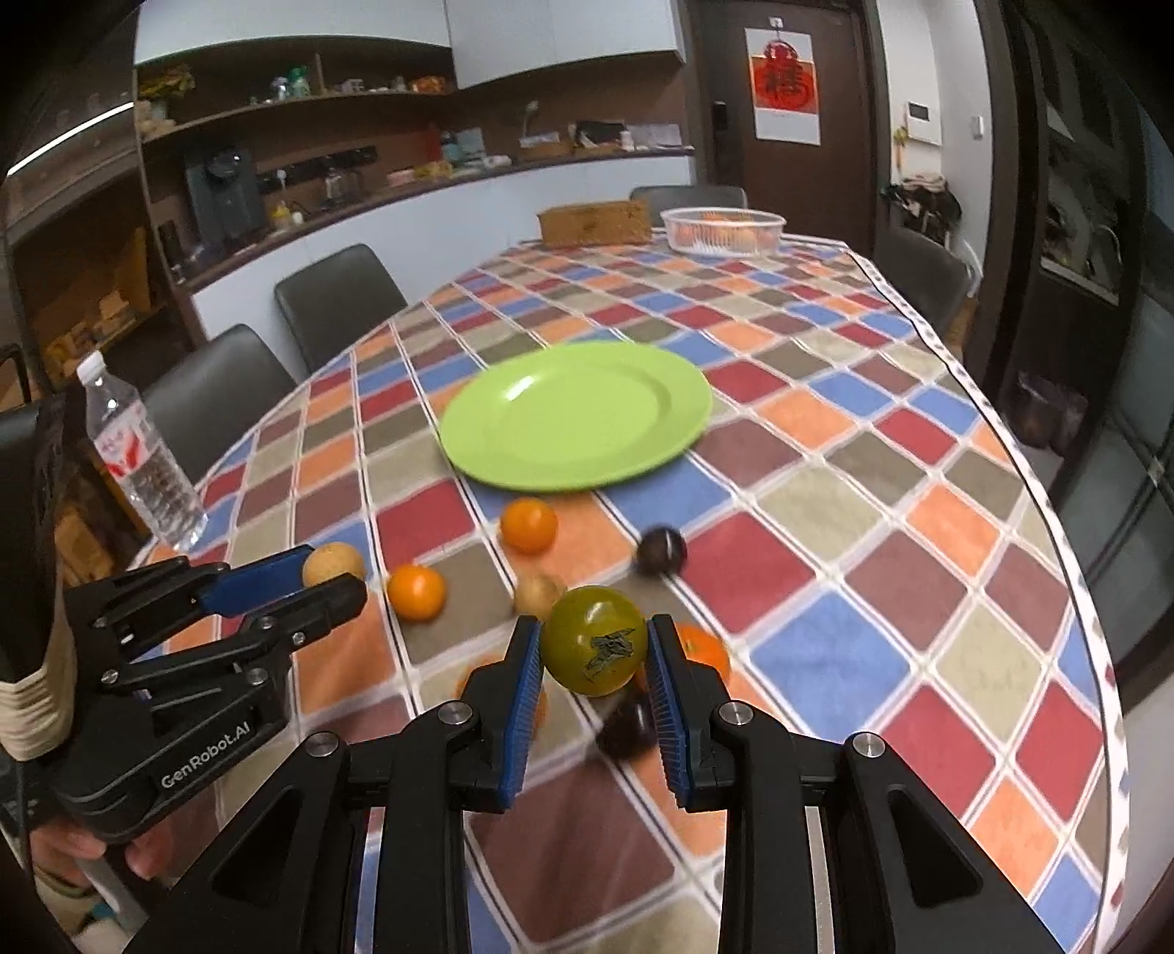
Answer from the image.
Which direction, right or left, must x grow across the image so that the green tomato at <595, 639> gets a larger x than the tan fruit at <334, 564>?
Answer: right
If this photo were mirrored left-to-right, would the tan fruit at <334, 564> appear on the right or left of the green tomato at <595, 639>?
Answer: right
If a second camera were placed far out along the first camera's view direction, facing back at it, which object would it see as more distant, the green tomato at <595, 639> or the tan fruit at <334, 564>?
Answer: the green tomato
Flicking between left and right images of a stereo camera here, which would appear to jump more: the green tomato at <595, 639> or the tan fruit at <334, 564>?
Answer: the green tomato
